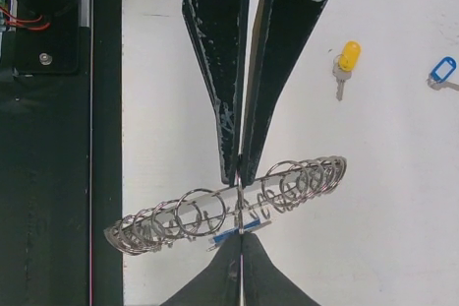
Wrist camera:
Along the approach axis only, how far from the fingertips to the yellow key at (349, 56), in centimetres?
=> around 38.4 cm
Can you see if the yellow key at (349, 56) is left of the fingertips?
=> no
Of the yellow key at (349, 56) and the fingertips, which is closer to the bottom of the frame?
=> the fingertips
